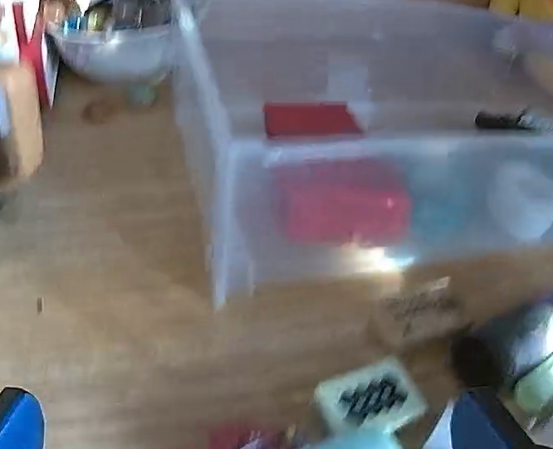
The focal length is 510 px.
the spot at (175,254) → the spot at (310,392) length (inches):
3.4
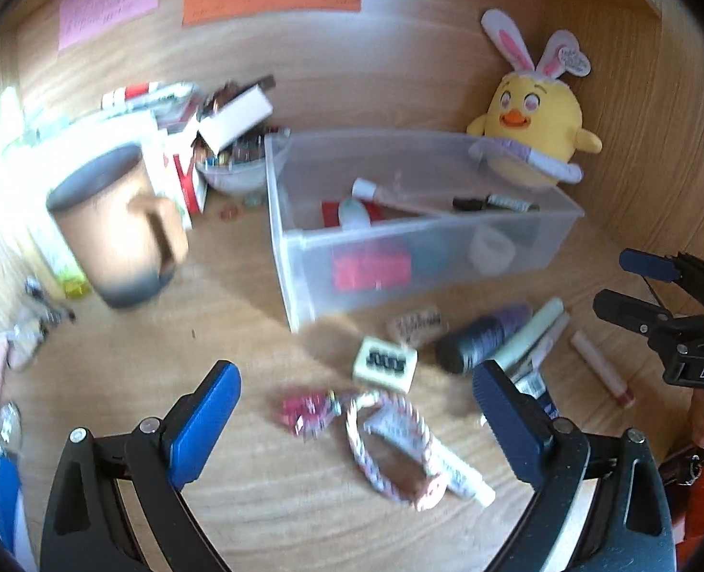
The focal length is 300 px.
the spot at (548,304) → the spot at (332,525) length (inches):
8.6
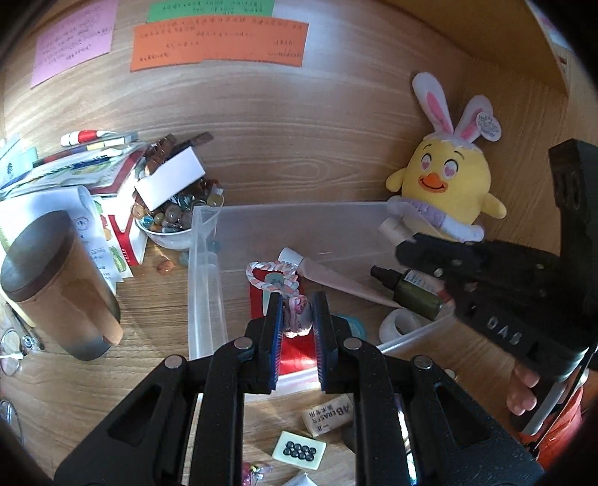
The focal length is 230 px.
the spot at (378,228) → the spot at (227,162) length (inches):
8.4
